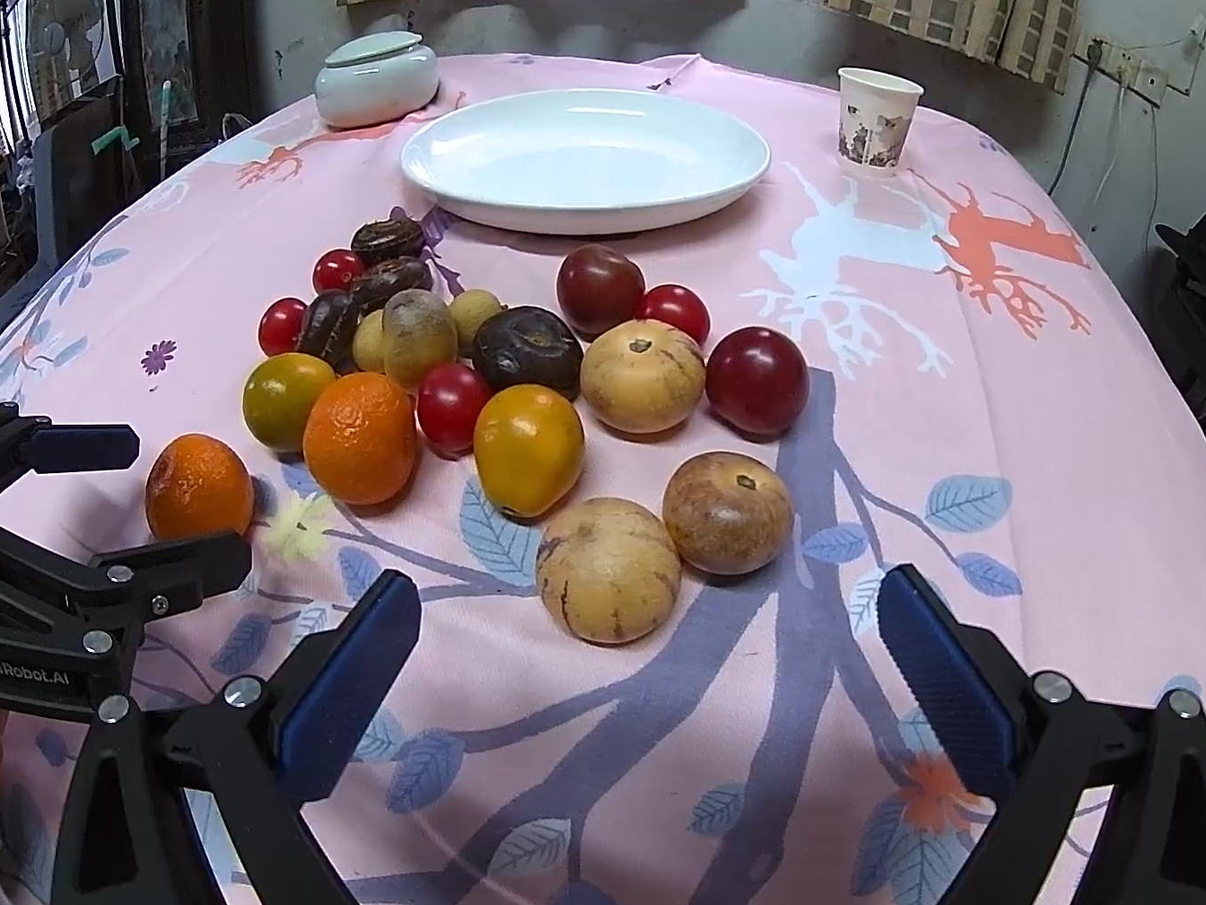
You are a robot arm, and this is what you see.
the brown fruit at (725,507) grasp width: 3.8 centimeters
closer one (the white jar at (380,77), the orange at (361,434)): the orange
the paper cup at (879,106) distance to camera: 35.5 centimeters
